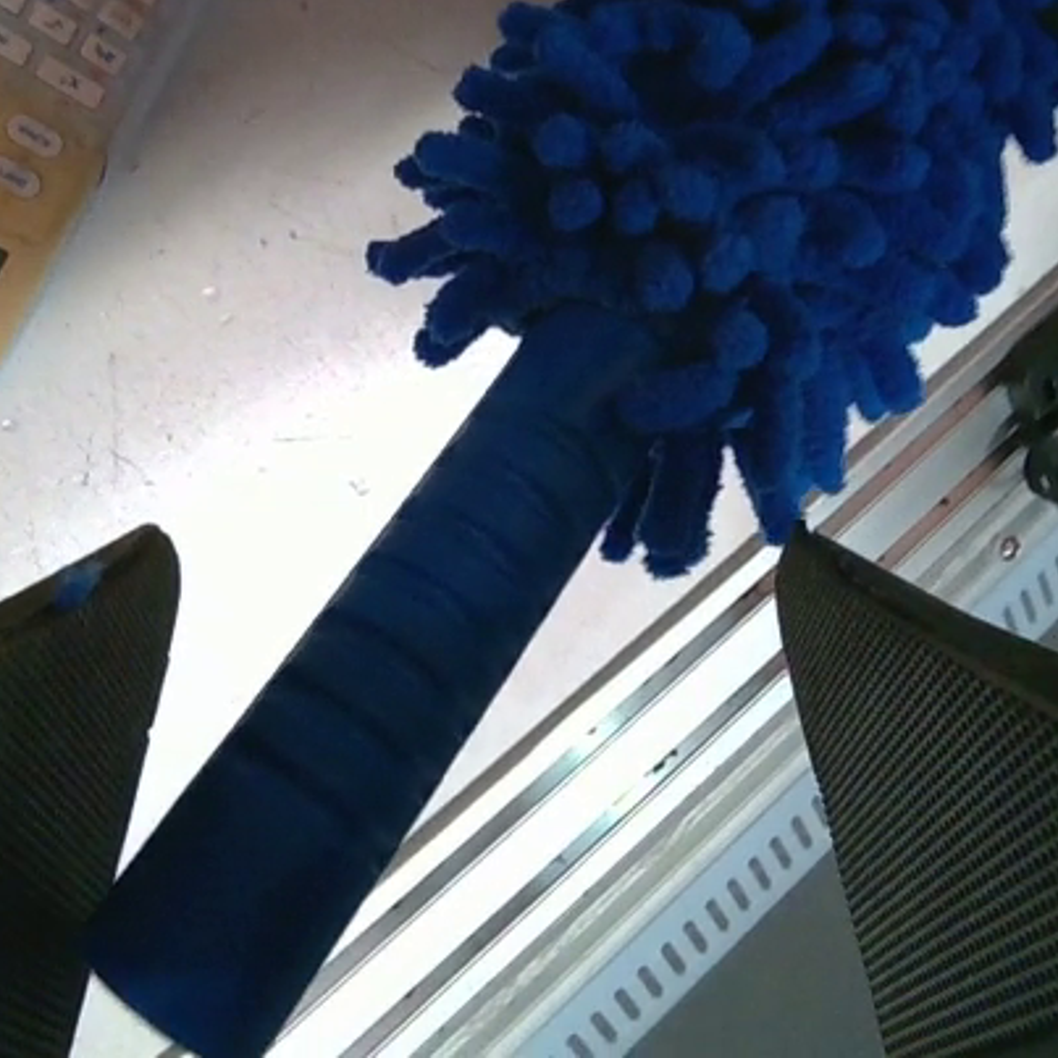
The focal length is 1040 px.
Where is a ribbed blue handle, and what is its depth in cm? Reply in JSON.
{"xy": [219, 925], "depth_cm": 10.4}
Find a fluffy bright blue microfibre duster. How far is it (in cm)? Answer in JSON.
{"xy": [739, 140], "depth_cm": 15.7}
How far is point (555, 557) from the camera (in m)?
0.137
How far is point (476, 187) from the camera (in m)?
0.161
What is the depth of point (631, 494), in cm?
15.4
